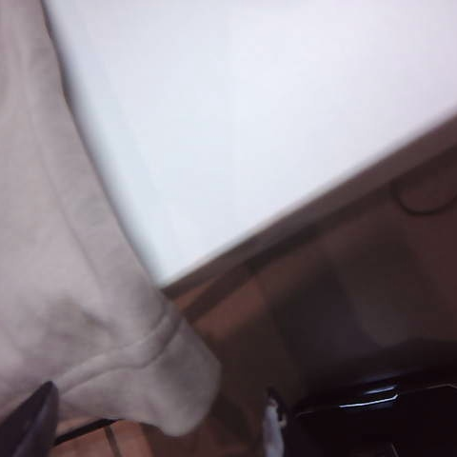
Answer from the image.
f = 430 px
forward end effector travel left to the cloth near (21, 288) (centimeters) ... 5.0
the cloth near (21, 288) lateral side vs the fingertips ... left
